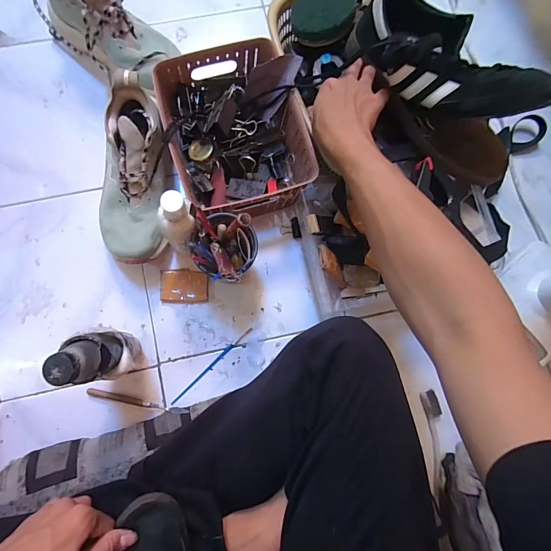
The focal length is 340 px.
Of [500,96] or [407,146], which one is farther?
[407,146]

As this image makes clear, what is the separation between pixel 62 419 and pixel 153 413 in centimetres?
13.3

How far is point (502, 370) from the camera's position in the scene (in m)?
0.24

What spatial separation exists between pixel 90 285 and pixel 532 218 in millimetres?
741

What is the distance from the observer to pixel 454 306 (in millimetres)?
283

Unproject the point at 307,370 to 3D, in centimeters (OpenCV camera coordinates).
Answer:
(3.4, 10.7, 38.3)

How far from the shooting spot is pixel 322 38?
1.715 feet

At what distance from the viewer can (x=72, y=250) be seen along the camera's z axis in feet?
1.68

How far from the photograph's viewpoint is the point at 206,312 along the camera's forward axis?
52.3cm

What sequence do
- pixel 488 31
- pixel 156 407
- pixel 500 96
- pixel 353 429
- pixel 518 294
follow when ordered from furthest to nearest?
1. pixel 488 31
2. pixel 518 294
3. pixel 156 407
4. pixel 500 96
5. pixel 353 429

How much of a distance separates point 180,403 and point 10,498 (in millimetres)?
236

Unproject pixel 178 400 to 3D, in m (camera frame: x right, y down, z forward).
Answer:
(-0.147, 0.187, 0.491)

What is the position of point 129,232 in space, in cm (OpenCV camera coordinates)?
(-21.1, -6.1, 46.8)

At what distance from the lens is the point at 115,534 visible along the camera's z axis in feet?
1.05

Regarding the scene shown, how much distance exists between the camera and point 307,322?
1.760 ft

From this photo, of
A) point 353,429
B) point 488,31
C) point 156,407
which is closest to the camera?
point 353,429

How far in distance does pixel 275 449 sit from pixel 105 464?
22.8 cm

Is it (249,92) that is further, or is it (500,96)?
(249,92)

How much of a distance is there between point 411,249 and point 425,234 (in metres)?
0.02

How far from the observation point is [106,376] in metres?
0.39

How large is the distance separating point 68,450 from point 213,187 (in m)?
0.42

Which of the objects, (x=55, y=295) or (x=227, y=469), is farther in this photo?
(x=55, y=295)

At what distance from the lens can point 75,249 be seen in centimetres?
51.4
